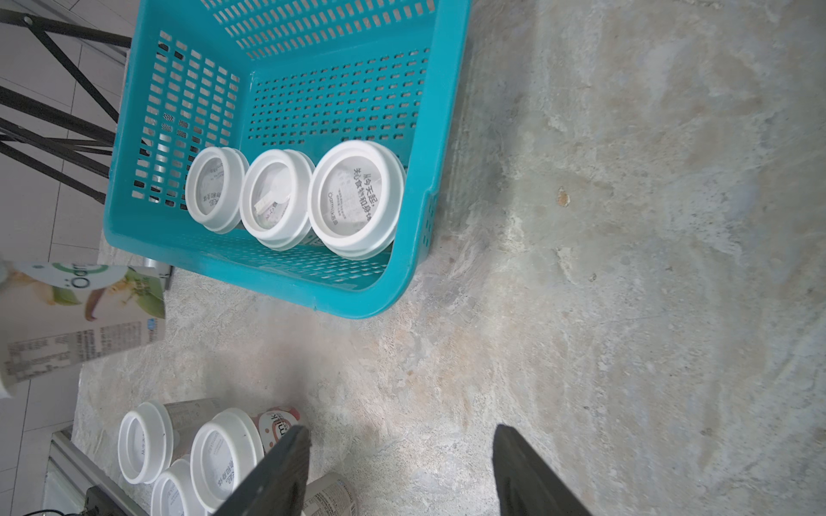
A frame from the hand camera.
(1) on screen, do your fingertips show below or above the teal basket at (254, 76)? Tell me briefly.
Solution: The fingertips appear below the teal basket at (254, 76) in the image.
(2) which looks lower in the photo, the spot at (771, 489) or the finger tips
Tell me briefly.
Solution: In the photo, the spot at (771, 489) appears lower than the finger tips.
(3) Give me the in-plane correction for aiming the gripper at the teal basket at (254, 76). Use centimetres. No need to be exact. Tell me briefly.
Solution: Translate 19 centimetres to the left and 13 centimetres up.
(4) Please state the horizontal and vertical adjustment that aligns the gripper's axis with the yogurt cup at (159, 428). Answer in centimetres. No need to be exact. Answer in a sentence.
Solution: The gripper should go 24 centimetres to the left and 17 centimetres down.
